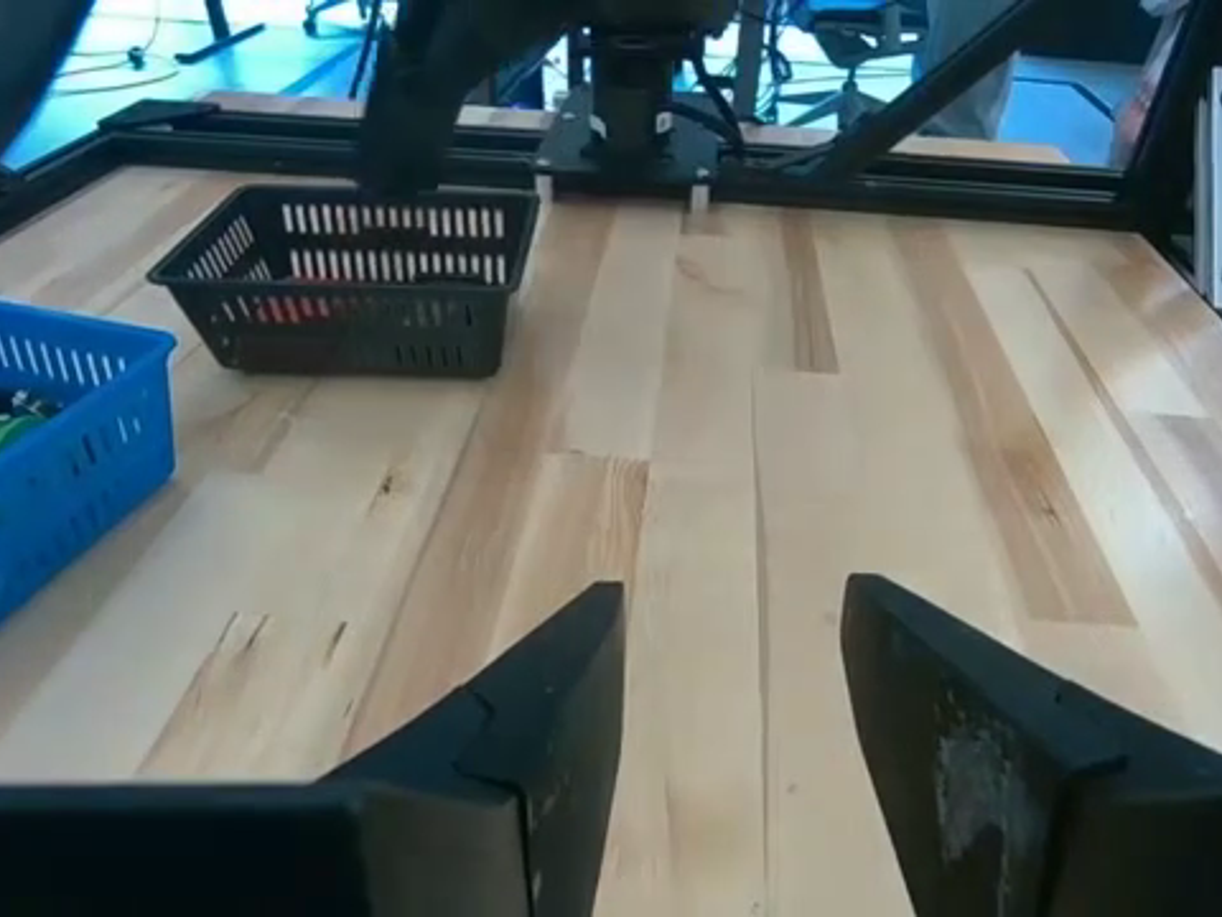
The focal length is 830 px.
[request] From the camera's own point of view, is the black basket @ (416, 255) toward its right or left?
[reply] left
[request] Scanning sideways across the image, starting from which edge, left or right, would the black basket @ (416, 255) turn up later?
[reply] right
